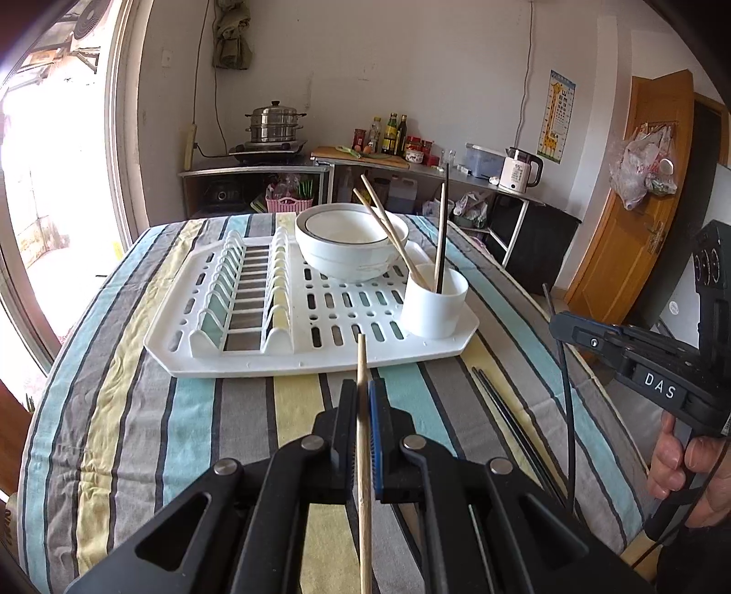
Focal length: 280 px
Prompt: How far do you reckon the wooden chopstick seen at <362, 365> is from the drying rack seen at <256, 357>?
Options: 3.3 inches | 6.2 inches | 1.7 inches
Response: 6.2 inches

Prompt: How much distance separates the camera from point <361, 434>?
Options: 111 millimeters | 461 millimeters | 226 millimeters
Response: 111 millimeters

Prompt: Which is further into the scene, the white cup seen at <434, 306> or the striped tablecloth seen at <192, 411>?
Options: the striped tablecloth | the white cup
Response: the white cup

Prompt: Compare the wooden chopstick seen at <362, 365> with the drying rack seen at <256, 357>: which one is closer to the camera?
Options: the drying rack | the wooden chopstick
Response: the wooden chopstick

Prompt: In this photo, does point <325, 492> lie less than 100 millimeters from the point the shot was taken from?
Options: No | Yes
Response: Yes

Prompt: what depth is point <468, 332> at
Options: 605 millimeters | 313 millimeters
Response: 313 millimeters

